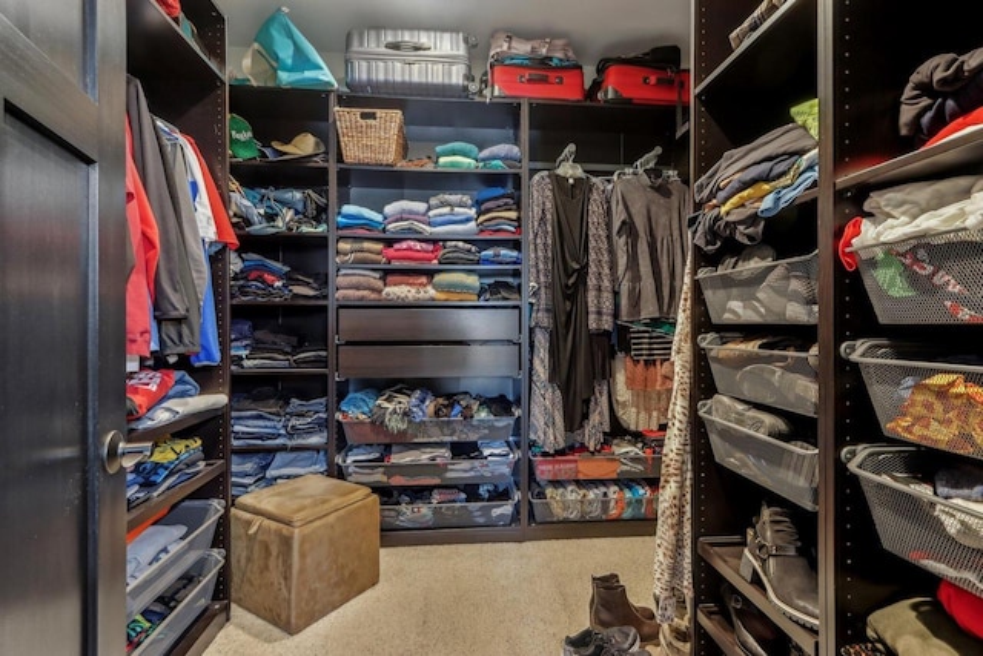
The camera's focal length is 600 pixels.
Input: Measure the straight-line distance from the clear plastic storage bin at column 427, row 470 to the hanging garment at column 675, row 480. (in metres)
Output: About 1.31 m, straight-line.
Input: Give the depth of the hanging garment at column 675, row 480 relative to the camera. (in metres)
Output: 1.92 m from the camera.
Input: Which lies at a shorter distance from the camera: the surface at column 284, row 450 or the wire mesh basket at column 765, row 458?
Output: The nearer one is the wire mesh basket at column 765, row 458.
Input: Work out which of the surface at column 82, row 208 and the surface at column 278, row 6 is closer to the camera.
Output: The surface at column 82, row 208 is the nearer one.
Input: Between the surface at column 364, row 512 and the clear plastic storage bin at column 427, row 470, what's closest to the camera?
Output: The surface at column 364, row 512, by the look of it.
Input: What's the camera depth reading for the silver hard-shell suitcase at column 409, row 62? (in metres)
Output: The depth is 2.75 m.
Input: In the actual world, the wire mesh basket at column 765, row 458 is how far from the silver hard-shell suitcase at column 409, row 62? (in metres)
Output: Around 2.24 m, point to point.
